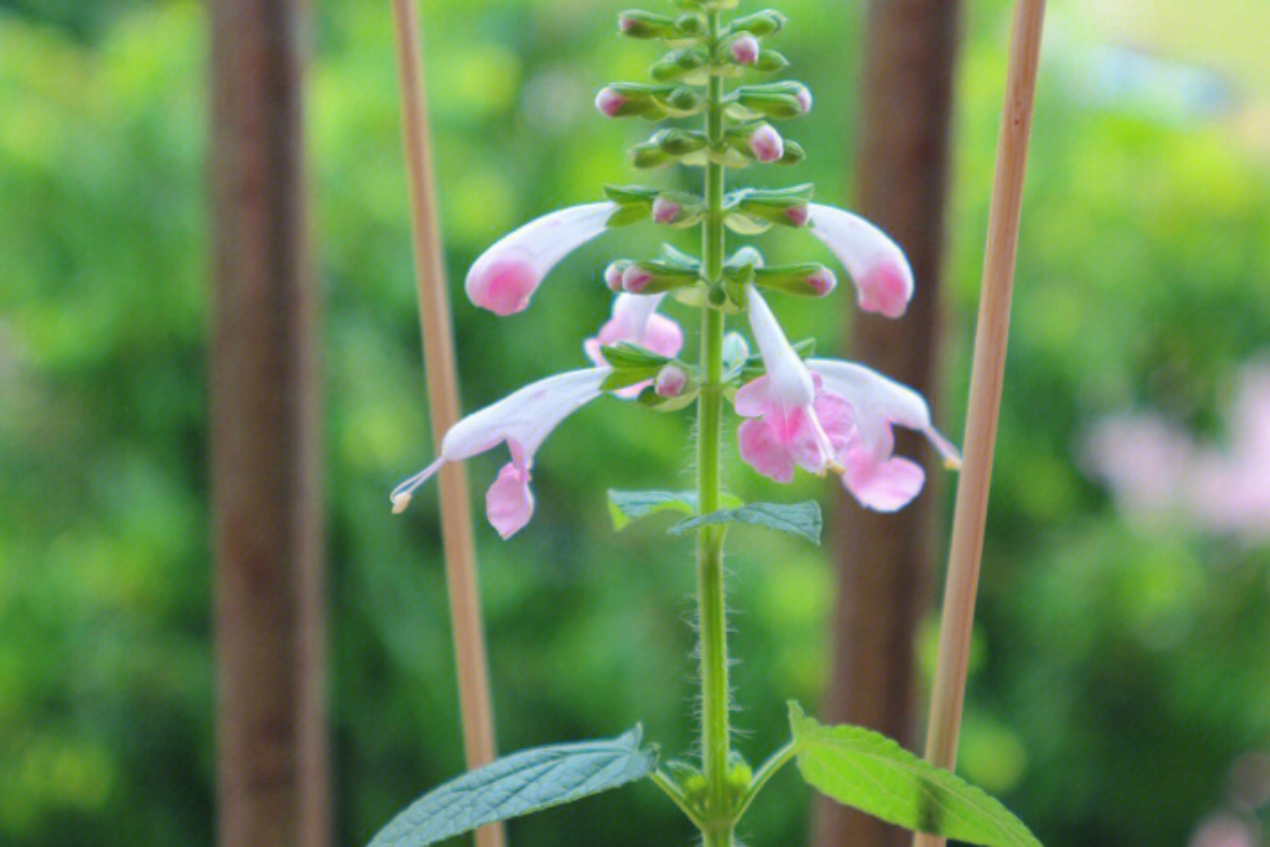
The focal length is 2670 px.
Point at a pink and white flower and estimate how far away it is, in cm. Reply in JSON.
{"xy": [515, 433], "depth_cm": 24.5}
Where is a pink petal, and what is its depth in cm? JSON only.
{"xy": [531, 255], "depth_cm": 25.0}
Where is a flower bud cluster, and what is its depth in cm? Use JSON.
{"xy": [643, 345], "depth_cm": 25.5}
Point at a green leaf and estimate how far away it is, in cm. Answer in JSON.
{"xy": [503, 797], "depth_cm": 23.2}
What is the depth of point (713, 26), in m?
0.24
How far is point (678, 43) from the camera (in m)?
0.24
